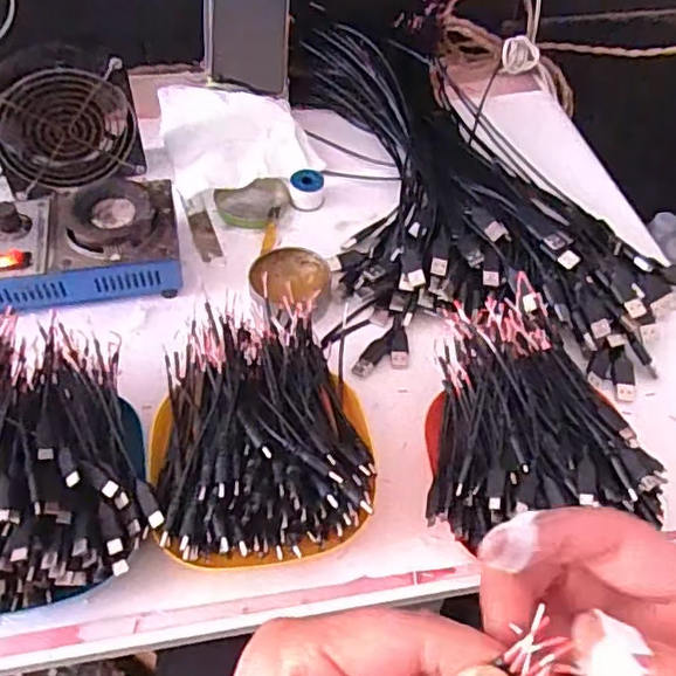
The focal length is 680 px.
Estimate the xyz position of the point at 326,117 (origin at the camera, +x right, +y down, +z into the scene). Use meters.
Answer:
(-0.011, -0.220, 0.681)

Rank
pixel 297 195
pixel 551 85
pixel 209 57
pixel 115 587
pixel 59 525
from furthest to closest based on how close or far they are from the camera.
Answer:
pixel 551 85 → pixel 209 57 → pixel 297 195 → pixel 115 587 → pixel 59 525

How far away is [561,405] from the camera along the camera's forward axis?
16.26 inches

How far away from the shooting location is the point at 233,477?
1.263 feet

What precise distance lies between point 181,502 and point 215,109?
42.3cm

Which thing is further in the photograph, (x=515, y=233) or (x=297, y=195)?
(x=297, y=195)

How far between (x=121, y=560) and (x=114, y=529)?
18mm

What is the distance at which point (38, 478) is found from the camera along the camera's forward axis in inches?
14.56

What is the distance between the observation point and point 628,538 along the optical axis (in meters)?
0.208

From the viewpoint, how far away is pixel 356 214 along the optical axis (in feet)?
2.028

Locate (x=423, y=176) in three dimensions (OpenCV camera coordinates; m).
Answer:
(0.074, -0.140, 0.588)

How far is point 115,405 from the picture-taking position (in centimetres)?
43.2

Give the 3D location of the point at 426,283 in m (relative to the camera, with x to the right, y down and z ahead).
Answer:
(0.068, -0.042, 0.527)

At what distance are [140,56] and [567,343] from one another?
0.538 m

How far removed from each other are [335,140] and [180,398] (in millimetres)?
334

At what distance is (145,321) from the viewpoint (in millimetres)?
535

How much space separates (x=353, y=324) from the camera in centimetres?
53.9

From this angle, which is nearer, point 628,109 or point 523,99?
point 523,99

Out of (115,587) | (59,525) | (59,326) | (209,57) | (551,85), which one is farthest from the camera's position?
(551,85)

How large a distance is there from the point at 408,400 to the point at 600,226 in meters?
0.219

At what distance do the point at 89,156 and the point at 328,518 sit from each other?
403 mm

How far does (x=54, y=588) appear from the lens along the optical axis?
1.212 feet

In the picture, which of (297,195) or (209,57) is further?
(209,57)
